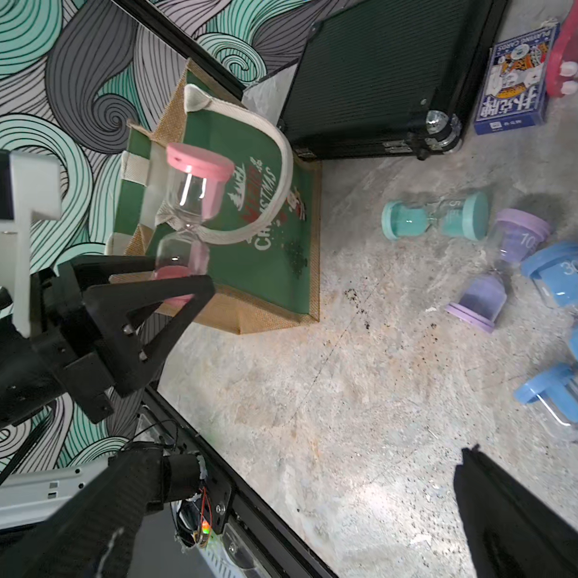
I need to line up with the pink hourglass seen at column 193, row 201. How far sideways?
Left by 2.7 inches.
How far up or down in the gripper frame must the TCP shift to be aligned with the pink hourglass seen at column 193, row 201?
Up by 1.5 inches.
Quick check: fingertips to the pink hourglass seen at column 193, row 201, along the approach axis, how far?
Around 6.3 inches.
